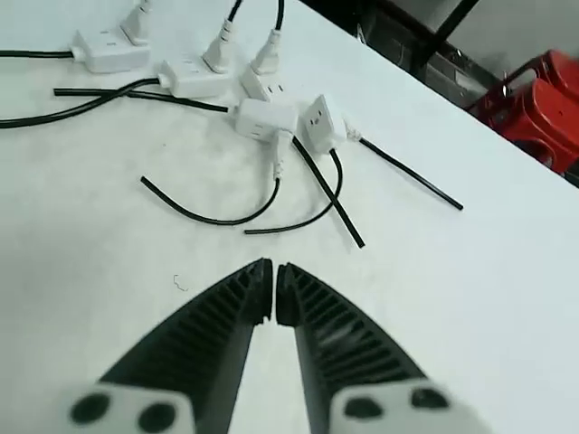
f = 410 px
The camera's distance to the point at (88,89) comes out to 305 millimetres.
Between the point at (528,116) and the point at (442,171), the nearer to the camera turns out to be the point at (442,171).
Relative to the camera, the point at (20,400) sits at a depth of 204 millimetres.
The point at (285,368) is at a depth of 266 millimetres.
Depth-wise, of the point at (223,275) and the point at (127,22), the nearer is the point at (223,275).
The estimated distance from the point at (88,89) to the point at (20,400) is 210 millimetres.
